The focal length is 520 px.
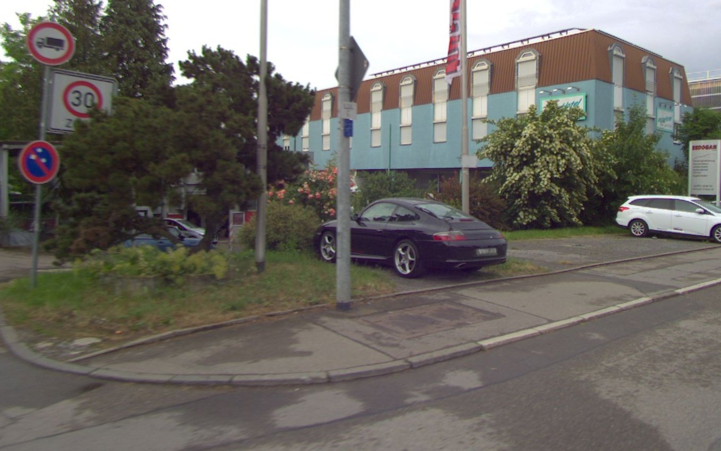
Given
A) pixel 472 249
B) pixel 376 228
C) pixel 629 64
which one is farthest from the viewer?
pixel 629 64

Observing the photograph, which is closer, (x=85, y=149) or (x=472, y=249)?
(x=85, y=149)

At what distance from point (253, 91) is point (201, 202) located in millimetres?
2231

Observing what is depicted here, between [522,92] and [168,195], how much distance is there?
30591 millimetres

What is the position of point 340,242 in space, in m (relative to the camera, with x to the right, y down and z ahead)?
(-0.41, 0.34, 11.03)

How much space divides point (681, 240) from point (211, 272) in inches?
600

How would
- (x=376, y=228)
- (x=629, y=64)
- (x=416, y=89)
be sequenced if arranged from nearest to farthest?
(x=376, y=228) < (x=629, y=64) < (x=416, y=89)

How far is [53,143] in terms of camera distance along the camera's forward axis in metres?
7.12

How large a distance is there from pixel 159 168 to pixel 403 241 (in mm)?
4021

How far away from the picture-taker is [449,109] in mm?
38122

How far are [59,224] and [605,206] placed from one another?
23.6m

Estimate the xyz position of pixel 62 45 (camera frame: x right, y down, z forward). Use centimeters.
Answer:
(-430, -250, 753)

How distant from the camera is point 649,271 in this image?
10077 millimetres

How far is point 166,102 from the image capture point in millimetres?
6739

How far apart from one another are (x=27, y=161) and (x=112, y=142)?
1.72 m

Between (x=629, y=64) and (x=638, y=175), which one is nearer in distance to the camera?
(x=638, y=175)

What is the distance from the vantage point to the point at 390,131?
43229mm

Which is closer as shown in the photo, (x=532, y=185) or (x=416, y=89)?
(x=532, y=185)

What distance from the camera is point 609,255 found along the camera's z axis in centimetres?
1171

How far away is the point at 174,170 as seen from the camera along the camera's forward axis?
6702mm

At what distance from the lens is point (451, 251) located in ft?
26.8

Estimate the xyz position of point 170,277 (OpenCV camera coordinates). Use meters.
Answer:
(-2.41, 0.63, 6.77)

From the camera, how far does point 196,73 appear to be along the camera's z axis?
8.77m
